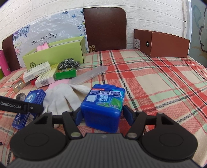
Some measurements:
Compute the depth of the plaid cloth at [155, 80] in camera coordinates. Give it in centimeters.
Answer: Close to 25.0 centimeters.
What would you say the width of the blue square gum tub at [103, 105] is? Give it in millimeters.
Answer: 48 millimeters wide.
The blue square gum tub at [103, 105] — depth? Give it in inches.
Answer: Roughly 4.3 inches.
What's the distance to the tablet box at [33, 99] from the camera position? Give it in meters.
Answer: Close to 0.167 meters.
